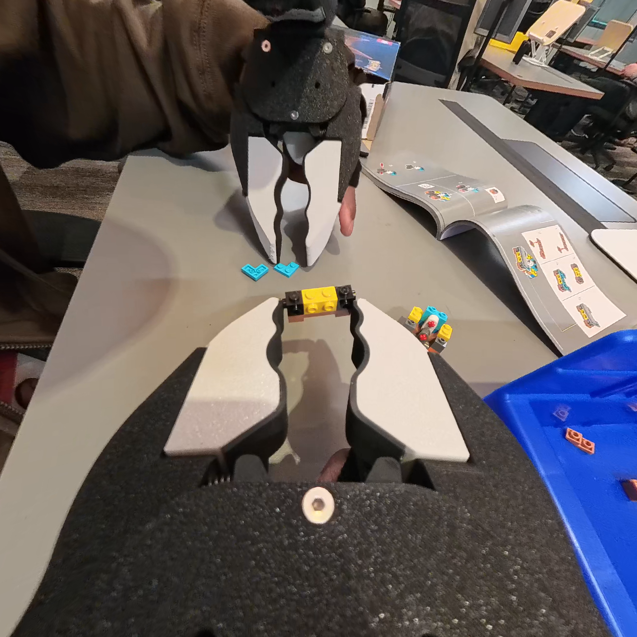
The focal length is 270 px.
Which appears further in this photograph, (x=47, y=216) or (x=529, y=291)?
(x=47, y=216)

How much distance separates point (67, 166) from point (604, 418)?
2298mm

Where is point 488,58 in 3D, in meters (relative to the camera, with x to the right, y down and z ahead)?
(1.180, -1.810, 1.859)

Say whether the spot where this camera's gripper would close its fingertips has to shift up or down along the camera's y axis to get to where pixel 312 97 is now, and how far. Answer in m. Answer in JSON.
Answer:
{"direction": "up", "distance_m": 0.142}

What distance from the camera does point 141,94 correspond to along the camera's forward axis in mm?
245

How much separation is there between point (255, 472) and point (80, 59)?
34.8cm

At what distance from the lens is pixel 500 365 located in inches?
8.35

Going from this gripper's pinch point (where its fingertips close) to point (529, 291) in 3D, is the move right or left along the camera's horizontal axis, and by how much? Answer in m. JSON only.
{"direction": "right", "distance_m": 0.191}

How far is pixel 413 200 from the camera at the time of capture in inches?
12.04

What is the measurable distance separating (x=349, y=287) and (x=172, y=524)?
0.346 ft

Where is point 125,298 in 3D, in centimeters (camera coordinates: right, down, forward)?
(-14.1, -1.5, 19.4)

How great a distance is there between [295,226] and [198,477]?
250 millimetres

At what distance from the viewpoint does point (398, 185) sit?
33.6 centimetres

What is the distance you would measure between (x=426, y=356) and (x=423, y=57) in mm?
2483

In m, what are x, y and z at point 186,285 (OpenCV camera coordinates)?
(-0.104, -0.026, 0.210)

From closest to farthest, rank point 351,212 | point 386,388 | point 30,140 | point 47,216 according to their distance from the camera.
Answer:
point 386,388
point 351,212
point 30,140
point 47,216

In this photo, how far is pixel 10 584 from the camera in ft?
0.36

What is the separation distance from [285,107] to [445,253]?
20.3 centimetres

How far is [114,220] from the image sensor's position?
0.24 m

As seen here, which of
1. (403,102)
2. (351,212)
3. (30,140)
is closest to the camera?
(351,212)

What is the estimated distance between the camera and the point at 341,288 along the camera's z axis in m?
0.13

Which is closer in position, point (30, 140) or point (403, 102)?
point (30, 140)

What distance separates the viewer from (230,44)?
216 millimetres

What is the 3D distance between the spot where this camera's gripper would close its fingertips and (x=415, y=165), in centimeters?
35.2

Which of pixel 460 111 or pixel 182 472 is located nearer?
pixel 182 472

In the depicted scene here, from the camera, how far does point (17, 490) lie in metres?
0.13

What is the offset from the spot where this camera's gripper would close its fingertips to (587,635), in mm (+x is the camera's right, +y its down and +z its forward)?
(41, 56, -105)
